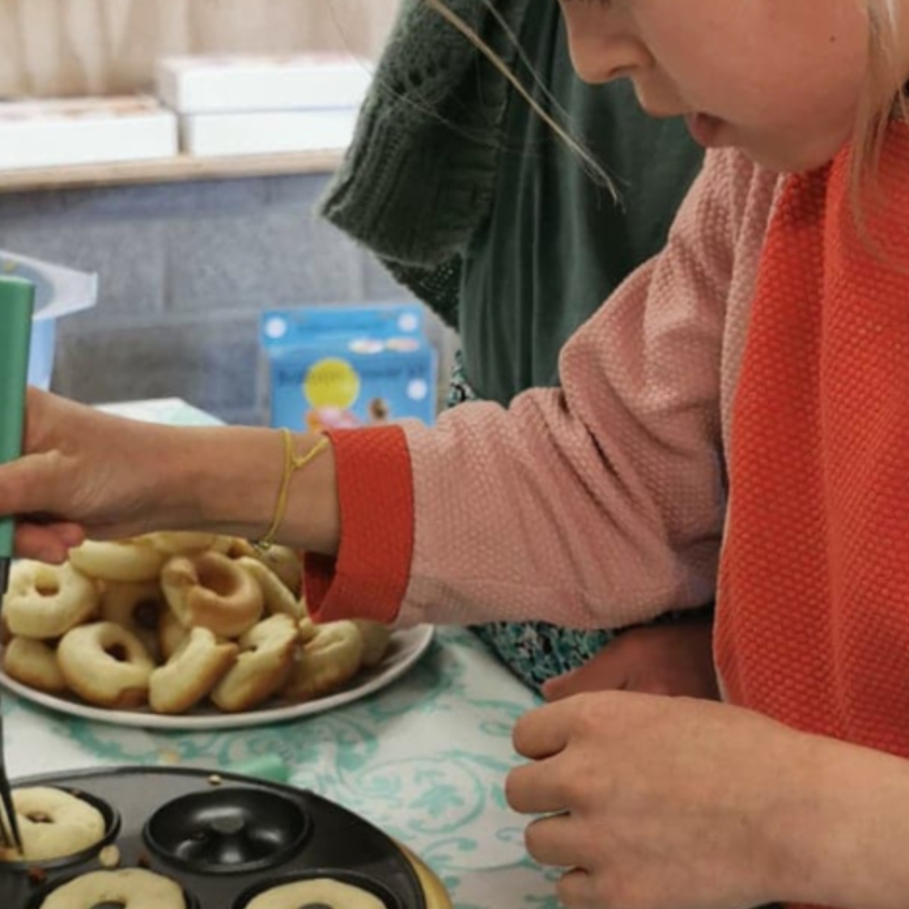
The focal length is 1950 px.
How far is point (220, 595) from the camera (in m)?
1.035
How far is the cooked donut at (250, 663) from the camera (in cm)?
100.8
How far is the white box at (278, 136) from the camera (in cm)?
285.5
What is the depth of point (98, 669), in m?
1.019
